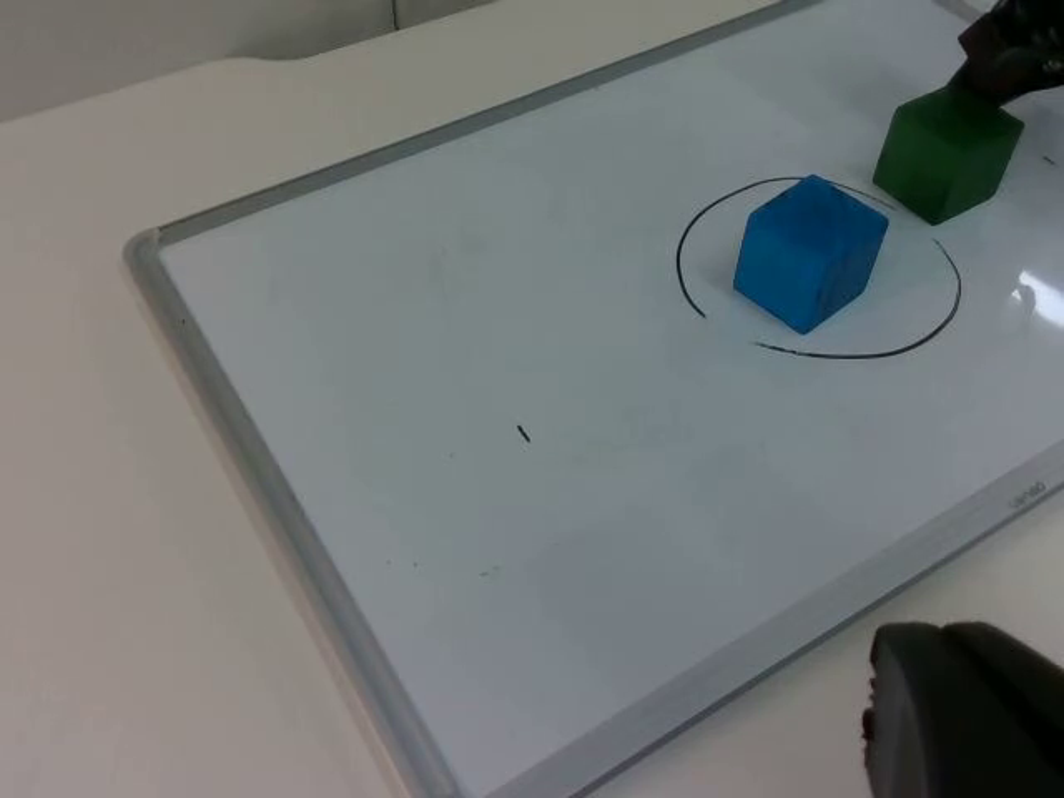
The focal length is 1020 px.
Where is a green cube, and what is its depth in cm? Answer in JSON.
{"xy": [951, 142], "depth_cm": 54.5}
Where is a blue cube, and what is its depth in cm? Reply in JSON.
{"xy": [815, 240], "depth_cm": 49.1}
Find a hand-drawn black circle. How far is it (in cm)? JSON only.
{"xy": [925, 339], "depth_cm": 52.1}
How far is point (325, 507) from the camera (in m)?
0.457
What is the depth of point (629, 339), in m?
0.521
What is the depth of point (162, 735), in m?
0.391
